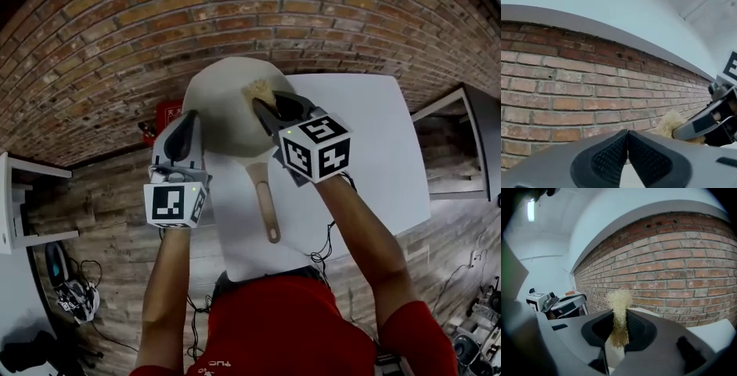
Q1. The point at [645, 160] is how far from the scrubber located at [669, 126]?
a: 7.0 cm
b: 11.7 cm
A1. b: 11.7 cm

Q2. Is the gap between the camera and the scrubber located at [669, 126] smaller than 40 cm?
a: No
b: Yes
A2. b: Yes

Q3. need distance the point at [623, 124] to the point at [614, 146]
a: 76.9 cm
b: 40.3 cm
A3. b: 40.3 cm

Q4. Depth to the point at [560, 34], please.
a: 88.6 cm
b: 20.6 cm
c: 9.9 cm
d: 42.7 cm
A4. d: 42.7 cm

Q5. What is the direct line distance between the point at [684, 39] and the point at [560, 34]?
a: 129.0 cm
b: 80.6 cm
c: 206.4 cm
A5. a: 129.0 cm

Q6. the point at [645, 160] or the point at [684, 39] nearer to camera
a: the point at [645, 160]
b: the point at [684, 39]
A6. a: the point at [645, 160]

